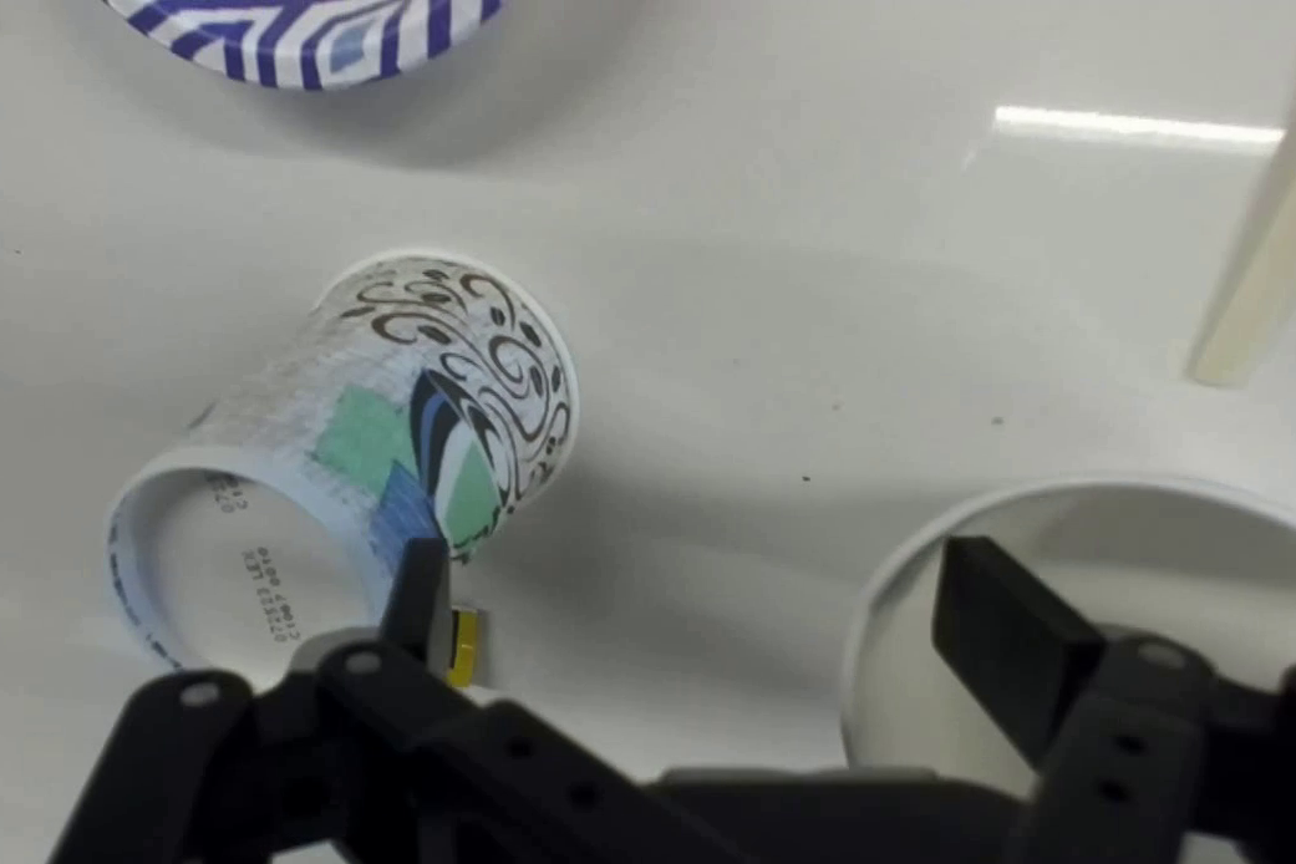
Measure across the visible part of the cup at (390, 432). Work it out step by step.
True size ≈ 13.2 cm
Edge pixels: (160, 656), (531, 297)
Apparent size = √((531 − 160)² + (656 − 297)²) = 516 px
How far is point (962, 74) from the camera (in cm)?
20.7
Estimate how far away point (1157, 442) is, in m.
0.23
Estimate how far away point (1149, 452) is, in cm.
23.2
